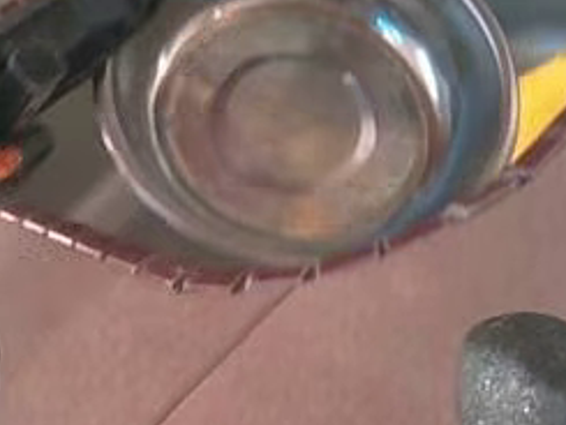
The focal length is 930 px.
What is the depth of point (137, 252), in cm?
30.5
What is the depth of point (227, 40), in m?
0.320
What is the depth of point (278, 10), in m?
0.316
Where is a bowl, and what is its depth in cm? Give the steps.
Pixel: (313, 95)
Endpoints: (107, 142), (495, 21)
Apparent size = sqrt((495 - 107)^2 + (142 - 21)^2) = 406 px
Real size: about 13.1 cm
Distance from the camera = focal length * real size / apparent size = 930 * 13.1 / 406 = 30.0 cm
